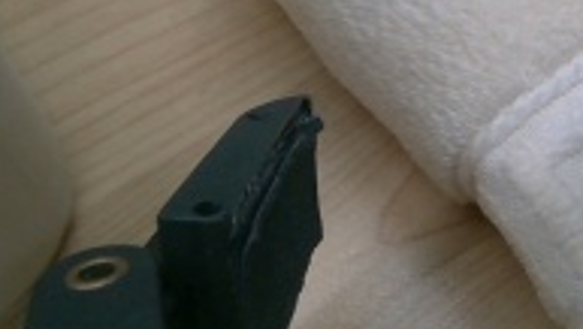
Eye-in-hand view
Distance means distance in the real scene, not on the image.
Query: Checking: how far is the spot at <19, 43> from the spot at <569, 122>?
Result: About 14.1 centimeters, straight-line.
Query: Does the spot at <530, 13> appear deeper in the image than the spot at <98, 73>? Yes or no?
Result: No.
Query: Camera-to-spot at <49, 40> range?
Result: Looks like 18.5 centimeters.
Query: Measure how much further back the spot at <19, 43> is relative to the spot at <569, 122>.
Result: by 6.9 centimeters
Query: At what distance from the camera does the spot at <212, 173> appear?
Result: About 8.2 centimeters from the camera.
Query: Does the spot at <524, 179> sit beyond the 25 centimeters mark from the camera? Yes or no?
Result: No.
Query: Tell me how far it is between the spot at <98, 73> and the spot at <49, 40>.
Result: Around 1.8 centimeters.
